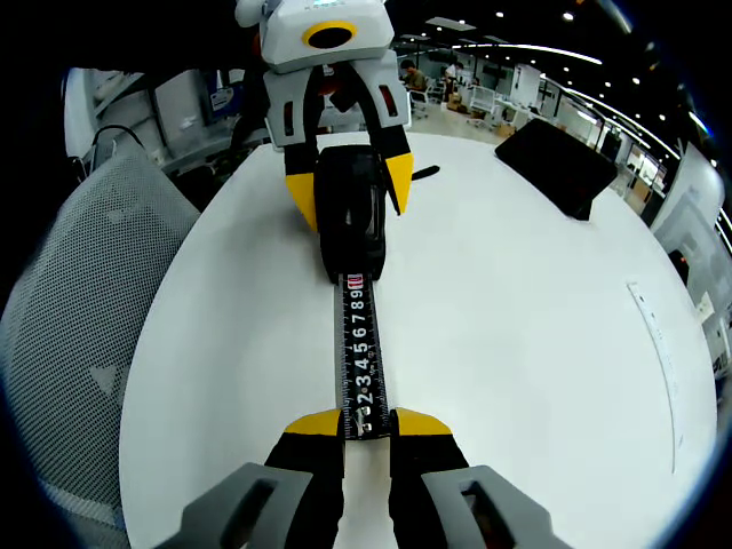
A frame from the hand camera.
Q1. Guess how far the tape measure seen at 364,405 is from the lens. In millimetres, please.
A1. 118mm

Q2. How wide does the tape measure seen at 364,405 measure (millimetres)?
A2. 23mm

